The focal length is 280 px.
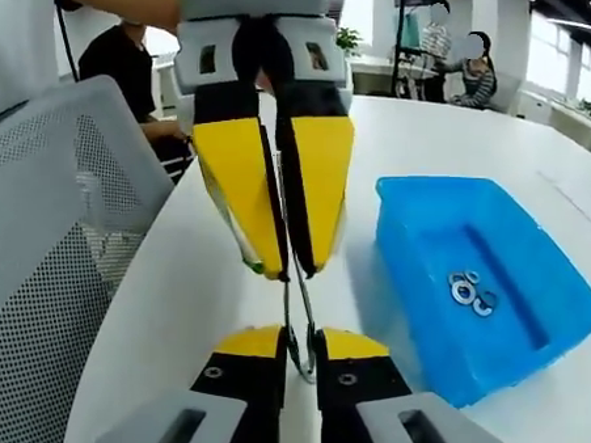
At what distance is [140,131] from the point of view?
267 millimetres

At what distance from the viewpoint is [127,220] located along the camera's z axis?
26.2 centimetres

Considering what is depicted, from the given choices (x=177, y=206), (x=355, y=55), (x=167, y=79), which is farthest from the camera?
(x=167, y=79)

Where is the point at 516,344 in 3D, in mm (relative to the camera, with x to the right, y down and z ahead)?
(147, 86, 128)

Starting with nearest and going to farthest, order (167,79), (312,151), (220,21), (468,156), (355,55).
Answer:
(312,151) → (220,21) → (468,156) → (355,55) → (167,79)

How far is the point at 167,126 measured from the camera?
80.4 centimetres

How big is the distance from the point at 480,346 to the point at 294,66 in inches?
7.39

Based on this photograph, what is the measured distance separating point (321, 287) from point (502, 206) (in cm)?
16.9

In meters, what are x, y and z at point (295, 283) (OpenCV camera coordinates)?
(0.000, 0.043, 0.190)

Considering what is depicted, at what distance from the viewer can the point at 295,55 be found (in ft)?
0.333

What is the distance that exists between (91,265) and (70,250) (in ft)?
0.084

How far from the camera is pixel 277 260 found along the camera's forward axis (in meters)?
0.069

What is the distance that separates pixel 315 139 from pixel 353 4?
15.126 ft

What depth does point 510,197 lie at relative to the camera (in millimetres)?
181

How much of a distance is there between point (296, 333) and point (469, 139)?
0.503 meters

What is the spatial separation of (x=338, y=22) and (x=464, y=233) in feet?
2.529

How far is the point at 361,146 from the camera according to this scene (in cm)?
39.4

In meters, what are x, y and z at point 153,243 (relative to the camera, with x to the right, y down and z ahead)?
(-0.124, 0.020, 0.220)

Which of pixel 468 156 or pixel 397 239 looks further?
pixel 468 156

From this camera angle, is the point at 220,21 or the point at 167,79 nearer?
the point at 220,21

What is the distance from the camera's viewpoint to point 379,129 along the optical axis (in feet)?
1.522

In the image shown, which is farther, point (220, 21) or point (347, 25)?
point (347, 25)

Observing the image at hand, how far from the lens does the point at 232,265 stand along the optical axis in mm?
203
